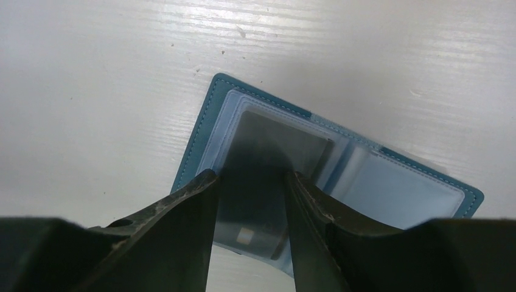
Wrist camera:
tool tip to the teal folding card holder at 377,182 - 75 millimeters
